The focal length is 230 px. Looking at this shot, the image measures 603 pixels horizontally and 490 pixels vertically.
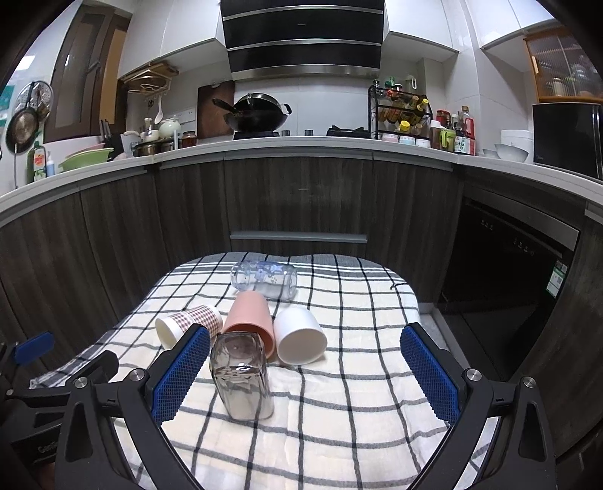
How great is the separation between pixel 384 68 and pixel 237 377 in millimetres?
1586

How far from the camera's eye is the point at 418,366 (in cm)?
8.5

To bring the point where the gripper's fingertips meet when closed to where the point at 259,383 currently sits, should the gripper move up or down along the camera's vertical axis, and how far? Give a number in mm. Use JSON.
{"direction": "down", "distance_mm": 79}

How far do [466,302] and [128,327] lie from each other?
1058 millimetres

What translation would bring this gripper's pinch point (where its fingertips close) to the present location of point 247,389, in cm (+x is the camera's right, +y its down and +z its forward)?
(-5.4, 8.5, 6.1)

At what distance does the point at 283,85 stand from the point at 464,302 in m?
1.514

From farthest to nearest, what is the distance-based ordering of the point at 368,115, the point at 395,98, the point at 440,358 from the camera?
the point at 368,115, the point at 395,98, the point at 440,358

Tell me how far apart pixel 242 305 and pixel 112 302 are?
74.5cm

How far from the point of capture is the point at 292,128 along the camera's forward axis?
4.119ft

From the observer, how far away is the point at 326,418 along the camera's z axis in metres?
0.221

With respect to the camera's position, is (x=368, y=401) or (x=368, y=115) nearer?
(x=368, y=401)

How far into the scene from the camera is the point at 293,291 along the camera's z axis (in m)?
0.446

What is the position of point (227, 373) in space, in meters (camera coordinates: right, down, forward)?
(-0.070, 0.102, 0.184)

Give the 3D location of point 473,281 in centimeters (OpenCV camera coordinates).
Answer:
(64.3, 8.1, 71.0)

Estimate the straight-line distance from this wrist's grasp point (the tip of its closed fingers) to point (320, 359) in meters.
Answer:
0.211

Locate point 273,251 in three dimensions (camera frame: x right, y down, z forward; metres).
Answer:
(-0.134, -0.038, 0.993)

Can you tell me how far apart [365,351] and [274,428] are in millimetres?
177

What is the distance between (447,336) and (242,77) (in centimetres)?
181.2

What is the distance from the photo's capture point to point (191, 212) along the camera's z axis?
944mm

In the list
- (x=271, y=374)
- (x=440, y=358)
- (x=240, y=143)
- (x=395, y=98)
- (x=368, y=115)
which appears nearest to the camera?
(x=440, y=358)

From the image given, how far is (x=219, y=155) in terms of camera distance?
83.0 centimetres

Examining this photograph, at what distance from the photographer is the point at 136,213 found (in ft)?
2.602

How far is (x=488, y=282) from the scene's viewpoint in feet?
1.993

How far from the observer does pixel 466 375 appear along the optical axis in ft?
0.200

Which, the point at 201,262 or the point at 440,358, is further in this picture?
the point at 201,262

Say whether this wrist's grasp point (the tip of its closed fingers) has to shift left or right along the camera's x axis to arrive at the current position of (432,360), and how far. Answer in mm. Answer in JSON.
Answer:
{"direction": "right", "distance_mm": 49}
